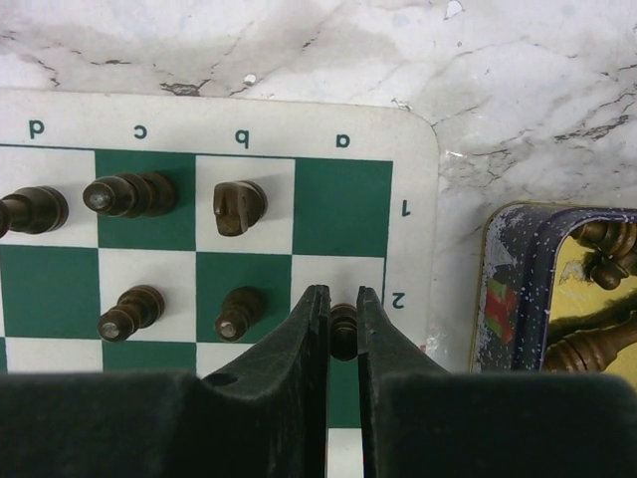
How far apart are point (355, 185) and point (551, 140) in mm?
79

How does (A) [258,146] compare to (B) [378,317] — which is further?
(A) [258,146]

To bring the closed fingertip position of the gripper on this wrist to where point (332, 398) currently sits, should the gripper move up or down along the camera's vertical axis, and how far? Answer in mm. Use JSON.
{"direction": "down", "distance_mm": 47}

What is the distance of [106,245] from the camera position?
0.571ft

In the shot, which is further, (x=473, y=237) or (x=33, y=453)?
(x=473, y=237)

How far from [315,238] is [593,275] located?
110 mm

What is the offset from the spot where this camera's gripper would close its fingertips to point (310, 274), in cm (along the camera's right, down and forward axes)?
(-1.3, -0.6, 2.4)

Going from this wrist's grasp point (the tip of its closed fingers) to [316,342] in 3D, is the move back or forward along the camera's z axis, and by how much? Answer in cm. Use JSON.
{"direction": "back", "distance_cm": 5.1}

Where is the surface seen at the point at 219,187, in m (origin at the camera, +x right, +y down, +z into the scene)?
(-0.030, -0.015, 0.134)

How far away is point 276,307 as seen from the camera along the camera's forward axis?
17.5 centimetres

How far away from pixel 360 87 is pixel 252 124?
43mm

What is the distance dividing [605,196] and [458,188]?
61mm

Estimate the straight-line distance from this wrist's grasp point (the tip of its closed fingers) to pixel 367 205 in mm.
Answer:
39

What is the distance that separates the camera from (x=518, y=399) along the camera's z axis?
3.1cm

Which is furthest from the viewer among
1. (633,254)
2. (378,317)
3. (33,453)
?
(633,254)

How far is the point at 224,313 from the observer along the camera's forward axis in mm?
153

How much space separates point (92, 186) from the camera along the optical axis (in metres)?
0.13

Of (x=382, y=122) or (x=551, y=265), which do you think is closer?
(x=551, y=265)

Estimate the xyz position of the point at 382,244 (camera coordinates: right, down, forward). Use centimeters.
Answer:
(2.6, 0.2, 16.9)

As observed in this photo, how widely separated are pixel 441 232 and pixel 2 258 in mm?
170

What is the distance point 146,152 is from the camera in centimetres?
16.8

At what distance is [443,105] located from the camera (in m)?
0.16

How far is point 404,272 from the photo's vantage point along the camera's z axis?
0.17 meters

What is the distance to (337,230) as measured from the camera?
6.66 inches

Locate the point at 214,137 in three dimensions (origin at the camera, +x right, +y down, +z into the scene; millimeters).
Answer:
(-38, -38, 166)

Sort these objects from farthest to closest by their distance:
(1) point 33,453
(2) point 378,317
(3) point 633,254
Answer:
(3) point 633,254
(2) point 378,317
(1) point 33,453

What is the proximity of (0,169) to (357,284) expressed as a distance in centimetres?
14.0
